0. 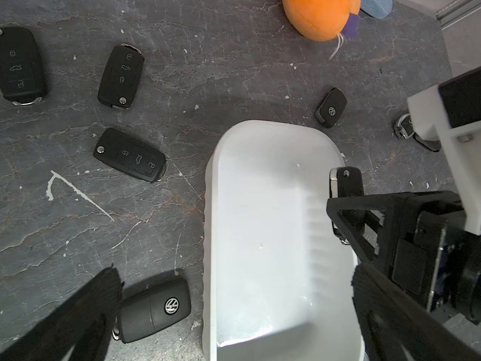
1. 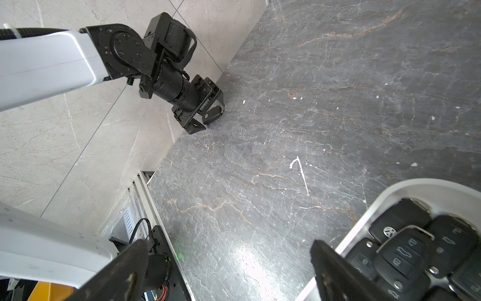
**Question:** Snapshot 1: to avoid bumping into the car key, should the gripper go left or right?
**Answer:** left

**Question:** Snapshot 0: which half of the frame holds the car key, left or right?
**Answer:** left

